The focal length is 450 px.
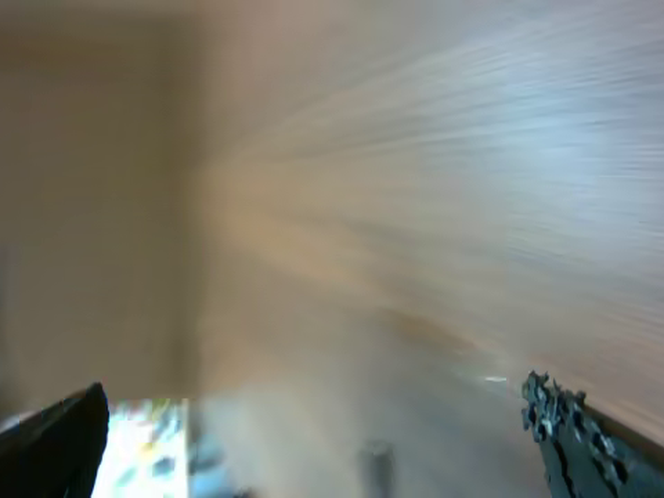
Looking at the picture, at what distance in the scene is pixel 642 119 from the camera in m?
0.131

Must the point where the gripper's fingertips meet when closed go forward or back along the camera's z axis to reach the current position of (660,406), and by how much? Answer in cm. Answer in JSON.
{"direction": "forward", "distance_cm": 3.9}

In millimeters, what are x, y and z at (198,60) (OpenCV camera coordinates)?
(-166, -234, 551)

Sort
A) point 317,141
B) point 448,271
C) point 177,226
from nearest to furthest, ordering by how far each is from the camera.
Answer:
point 448,271
point 317,141
point 177,226

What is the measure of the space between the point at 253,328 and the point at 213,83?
27.6cm

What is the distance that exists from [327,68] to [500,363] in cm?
20.2

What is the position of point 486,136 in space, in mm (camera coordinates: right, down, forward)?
(62, -45, 180)

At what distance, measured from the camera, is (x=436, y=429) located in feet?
0.732

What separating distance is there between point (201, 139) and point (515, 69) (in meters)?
0.476

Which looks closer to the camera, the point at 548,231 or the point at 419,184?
the point at 548,231

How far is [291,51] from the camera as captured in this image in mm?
326

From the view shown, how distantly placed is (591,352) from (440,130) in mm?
108

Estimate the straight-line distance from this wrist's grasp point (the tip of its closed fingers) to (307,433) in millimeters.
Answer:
289

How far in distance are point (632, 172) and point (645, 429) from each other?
0.258 ft

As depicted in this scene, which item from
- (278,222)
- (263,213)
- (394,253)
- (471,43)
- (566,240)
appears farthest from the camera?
(263,213)

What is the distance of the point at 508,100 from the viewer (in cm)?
17.0

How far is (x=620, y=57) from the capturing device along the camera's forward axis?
0.134 m

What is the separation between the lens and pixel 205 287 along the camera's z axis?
0.623 meters

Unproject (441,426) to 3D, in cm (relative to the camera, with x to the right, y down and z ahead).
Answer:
(5.3, 8.7, 21.9)

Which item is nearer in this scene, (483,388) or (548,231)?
(548,231)

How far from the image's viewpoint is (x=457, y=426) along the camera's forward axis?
0.689ft

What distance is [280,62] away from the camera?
1.122 ft

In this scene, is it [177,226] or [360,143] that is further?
[177,226]

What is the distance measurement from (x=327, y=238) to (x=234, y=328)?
0.853 ft

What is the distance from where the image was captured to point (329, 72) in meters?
0.280

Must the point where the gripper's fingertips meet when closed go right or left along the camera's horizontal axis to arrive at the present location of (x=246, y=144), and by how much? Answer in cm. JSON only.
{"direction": "left", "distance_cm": 7.9}

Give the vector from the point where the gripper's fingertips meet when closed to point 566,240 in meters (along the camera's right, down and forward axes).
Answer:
(0.082, -0.038, 0.060)
